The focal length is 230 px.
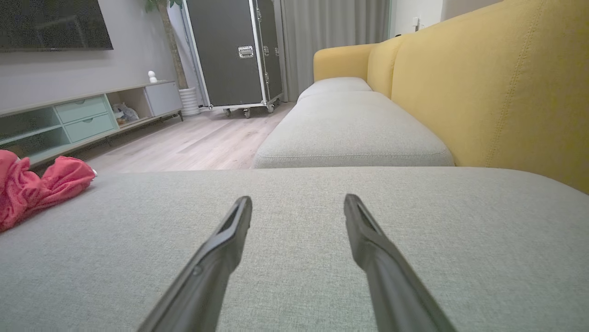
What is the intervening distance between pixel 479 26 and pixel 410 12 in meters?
1.98

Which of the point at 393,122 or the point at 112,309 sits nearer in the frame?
the point at 112,309

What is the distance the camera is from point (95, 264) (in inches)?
9.88

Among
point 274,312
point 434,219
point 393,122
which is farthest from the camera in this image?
point 393,122

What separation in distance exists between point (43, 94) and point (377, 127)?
2598 millimetres

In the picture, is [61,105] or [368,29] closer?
[61,105]

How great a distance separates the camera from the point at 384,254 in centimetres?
7.3

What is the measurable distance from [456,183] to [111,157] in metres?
2.36

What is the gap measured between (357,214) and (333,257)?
0.15 m

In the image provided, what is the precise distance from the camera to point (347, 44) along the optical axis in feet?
10.40

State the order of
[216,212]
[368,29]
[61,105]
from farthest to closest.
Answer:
[368,29], [61,105], [216,212]

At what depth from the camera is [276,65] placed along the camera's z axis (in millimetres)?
3079

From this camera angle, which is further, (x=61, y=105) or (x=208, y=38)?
(x=208, y=38)

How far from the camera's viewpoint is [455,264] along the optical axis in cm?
21.3

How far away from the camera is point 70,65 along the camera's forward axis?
75.97 inches

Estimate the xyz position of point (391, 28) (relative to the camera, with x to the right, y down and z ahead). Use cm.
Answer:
(122.7, -198.4, 283.2)

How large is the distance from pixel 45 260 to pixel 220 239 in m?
0.35

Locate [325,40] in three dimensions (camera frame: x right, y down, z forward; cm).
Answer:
(43.3, -203.6, 317.9)

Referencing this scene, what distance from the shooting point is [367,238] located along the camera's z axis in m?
0.08

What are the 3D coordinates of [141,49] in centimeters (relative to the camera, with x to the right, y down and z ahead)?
(-186.0, -163.4, 266.8)

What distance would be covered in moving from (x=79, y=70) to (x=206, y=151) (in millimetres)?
1557

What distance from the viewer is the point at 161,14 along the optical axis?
2688 mm

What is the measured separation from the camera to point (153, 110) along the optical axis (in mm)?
2462
